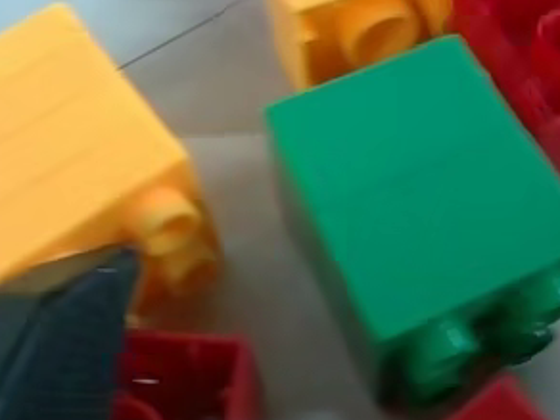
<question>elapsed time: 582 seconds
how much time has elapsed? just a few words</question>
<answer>582 seconds</answer>
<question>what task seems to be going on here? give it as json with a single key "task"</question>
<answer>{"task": "picking up or sorting plastic toy blocks"}</answer>
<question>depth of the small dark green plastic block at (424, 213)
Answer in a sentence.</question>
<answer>The distance from the camera to the small dark green plastic block at (424, 213) is 0.098 metres.</answer>
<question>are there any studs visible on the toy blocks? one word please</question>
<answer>yes</answer>
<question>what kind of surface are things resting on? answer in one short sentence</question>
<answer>they're on a smooth, greyish surface with a thin dark line across part of it.</answer>
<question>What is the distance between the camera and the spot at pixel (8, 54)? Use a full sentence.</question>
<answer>The camera's distance to the spot at pixel (8, 54) comes out to 0.121 metres.</answer>
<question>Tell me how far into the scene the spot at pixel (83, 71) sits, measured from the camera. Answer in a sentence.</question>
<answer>The range from the camera to the spot at pixel (83, 71) is 0.117 metres.</answer>
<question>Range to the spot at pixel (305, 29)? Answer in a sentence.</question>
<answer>In camera coordinates, the spot at pixel (305, 29) has a depth of 0.121 metres.</answer>
